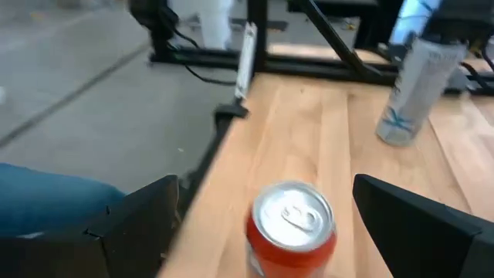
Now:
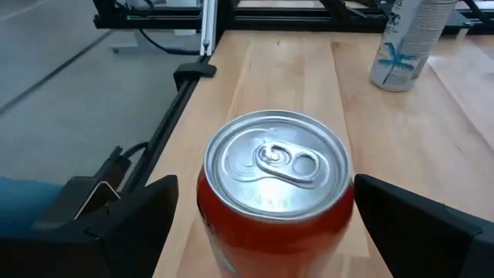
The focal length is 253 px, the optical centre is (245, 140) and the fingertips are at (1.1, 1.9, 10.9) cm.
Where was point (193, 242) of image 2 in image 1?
[228, 253]
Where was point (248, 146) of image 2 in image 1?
[278, 204]
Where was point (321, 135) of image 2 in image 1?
[321, 201]
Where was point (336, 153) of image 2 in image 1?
[327, 213]
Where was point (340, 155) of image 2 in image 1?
[329, 214]
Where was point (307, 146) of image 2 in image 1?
[311, 207]
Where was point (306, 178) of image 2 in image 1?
[308, 227]
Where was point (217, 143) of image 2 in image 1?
[261, 199]
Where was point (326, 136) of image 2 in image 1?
[323, 202]
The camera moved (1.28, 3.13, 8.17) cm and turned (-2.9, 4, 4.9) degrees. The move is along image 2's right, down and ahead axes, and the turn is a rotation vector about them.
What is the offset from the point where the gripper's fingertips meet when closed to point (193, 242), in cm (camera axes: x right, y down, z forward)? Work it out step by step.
In image 1: (228, 253)
Lens distortion: small
Corrected for the turn = (228, 253) rotated by (2.9, -4, -4.9) degrees = (220, 240)
Shift in x = 220 - 193 = 27 px
Pixels from centre = 220 - 245 = -25 px
Depth = (focal length * move right - pixels from centre * move ahead) / shift = (253 * 1.28 - (-25) * 8.17) / 27 = (323.84 - (-204.25)) / 27 = 528.09 / 27 = 19.6 cm
Right of the camera = (x - centre x) * depth / focal length = (193 - 245) * 19.6 / 253 = -4.0 cm
Down from the camera = (y - centre y) * depth / focal length = (242 - 140) * 19.6 / 253 = 7.9 cm
Offset = (right, down, depth) - fingertips = (-4.0, 7.9, 19.6) - (1.1, 1.9, 10.9) = (-5.1, 6.0, 8.7) cm
Between the fingers? no
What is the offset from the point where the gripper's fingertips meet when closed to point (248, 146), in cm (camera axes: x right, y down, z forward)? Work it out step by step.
In image 1: (278, 204)
Lens distortion: small
Corrected for the turn = (278, 204) rotated by (2.9, -4, -4.9) degrees = (265, 188)
Shift in y = 188 - 146 = 42 px
Pixels from centre = 188 - 140 = 48 px
Depth = (focal length * move down - pixels from centre * move ahead) / shift = (253 * 3.13 - 48 * 8.17) / 42 = (791.89 - 392.16) / 42 = 399.73 / 42 = 9.5 cm
Right of the camera = (x - centre x) * depth / focal length = (248 - 245) * 9.5 / 253 = 0.1 cm
Down from the camera = (y - centre y) * depth / focal length = (146 - 140) * 9.5 / 253 = 0.2 cm
Offset = (right, down, depth) - fingertips = (0.1, 0.2, 9.5) - (1.1, 1.9, 10.9) = (-1.0, -1.7, -1.4) cm
Between the fingers? no
